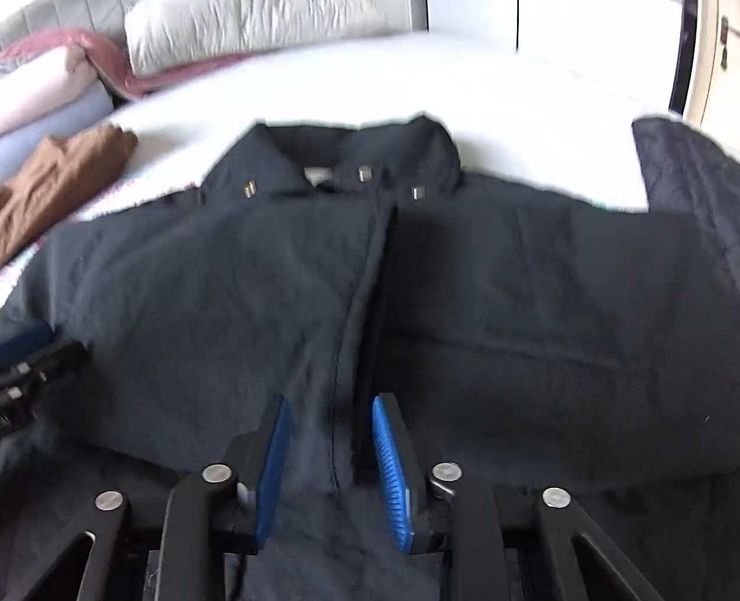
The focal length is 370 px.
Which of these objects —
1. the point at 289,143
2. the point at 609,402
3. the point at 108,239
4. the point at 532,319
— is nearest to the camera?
the point at 609,402

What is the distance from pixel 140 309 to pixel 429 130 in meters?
0.275

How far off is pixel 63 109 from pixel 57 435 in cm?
103.1

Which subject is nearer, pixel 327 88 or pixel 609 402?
pixel 609 402

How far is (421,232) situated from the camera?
21.5cm

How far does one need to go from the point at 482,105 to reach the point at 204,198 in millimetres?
462

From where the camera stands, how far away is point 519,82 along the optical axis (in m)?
0.647

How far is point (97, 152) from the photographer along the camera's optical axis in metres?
0.375

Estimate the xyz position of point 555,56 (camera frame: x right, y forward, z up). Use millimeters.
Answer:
(954, 1357, 1196)

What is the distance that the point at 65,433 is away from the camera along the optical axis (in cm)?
15.0

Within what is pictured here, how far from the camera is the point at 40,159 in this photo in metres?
0.444

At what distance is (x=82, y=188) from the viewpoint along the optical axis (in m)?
0.380

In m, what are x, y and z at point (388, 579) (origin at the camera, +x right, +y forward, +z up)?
(0.010, 0.112, -0.107)

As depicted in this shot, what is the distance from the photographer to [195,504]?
59 mm

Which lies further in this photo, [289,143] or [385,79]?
[385,79]

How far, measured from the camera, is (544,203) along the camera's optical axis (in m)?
0.233

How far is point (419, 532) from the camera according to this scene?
6.5 centimetres

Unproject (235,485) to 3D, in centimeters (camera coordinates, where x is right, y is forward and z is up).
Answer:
(-2.9, 6.9, -4.1)

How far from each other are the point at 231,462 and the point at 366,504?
3.14 inches

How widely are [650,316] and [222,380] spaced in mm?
220

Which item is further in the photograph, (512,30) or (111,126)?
(512,30)

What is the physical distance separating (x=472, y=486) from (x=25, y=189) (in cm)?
65.5

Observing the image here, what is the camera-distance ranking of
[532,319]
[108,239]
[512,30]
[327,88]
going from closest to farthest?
[532,319] < [108,239] < [327,88] < [512,30]
